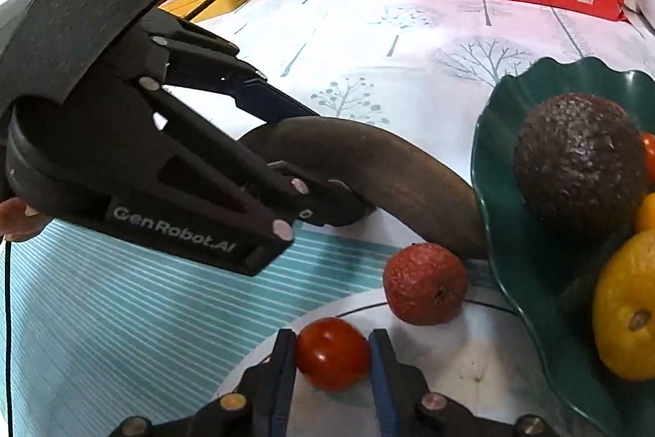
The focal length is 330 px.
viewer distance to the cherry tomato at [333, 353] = 4.3 inches
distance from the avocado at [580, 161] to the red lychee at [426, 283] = 2.8 inches
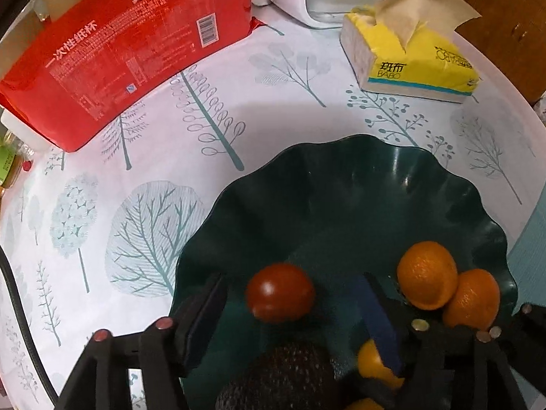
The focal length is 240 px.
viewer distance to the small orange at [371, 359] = 3.9 inches
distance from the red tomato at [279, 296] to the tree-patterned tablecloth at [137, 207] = 5.3 inches
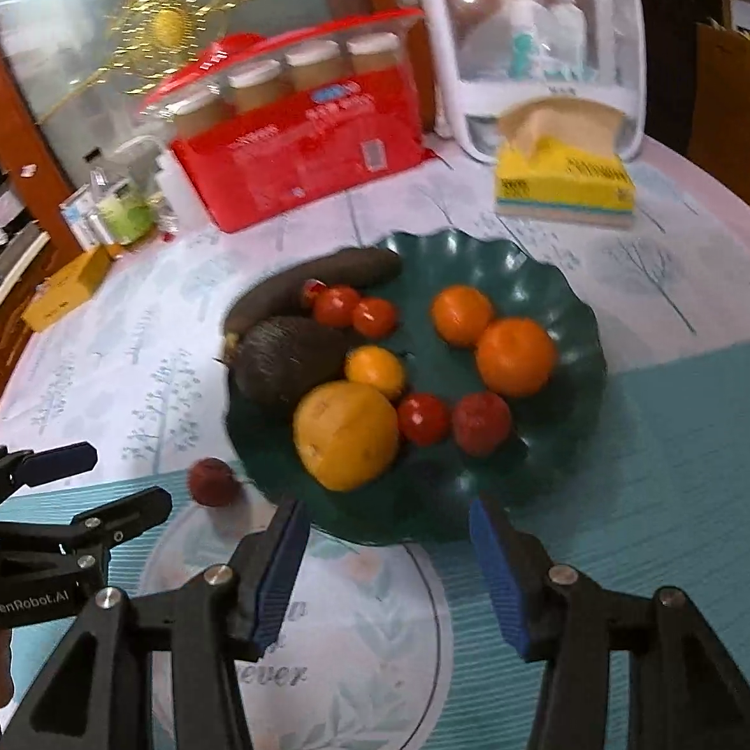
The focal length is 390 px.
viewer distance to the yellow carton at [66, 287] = 17.4 inches
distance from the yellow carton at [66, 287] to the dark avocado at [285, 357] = 20.9 inches
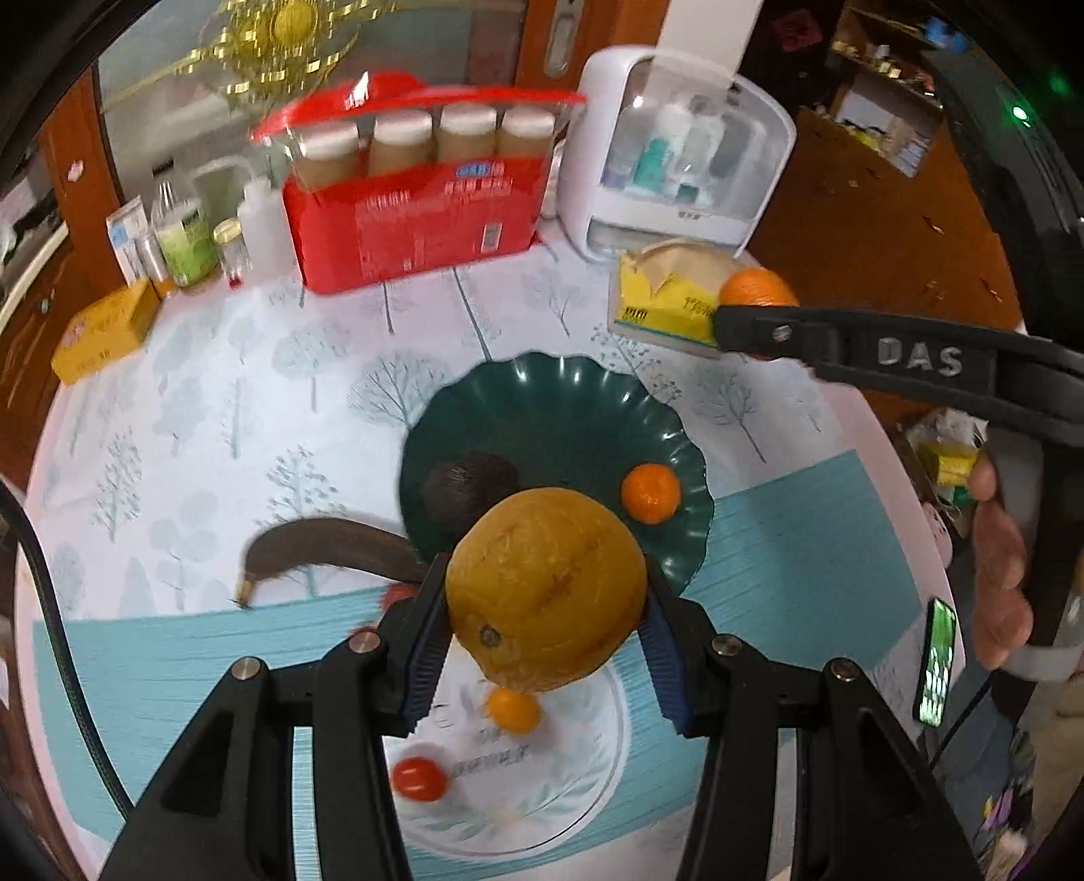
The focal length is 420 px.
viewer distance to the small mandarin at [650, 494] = 11.6 inches
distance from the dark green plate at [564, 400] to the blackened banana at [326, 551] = 9.0 inches
